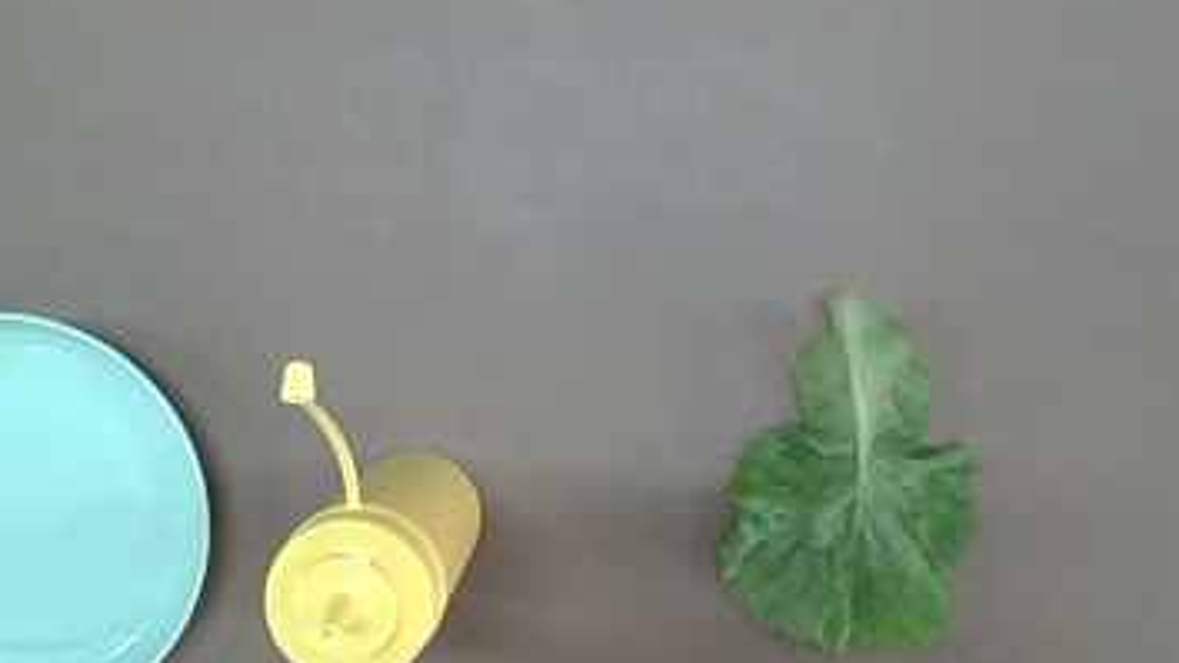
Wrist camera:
Operator: Would the crinkly green lettuce leaf make it through a 7 centimeters-wide passage? Yes or no?
Robot: No.
Operator: Pick the farther one: the crinkly green lettuce leaf or the yellow squeeze bottle.
Robot: The crinkly green lettuce leaf.
Operator: How far away from the viewer does the plate at pixel <4, 488> sit?
Robot: 62.2 centimeters.
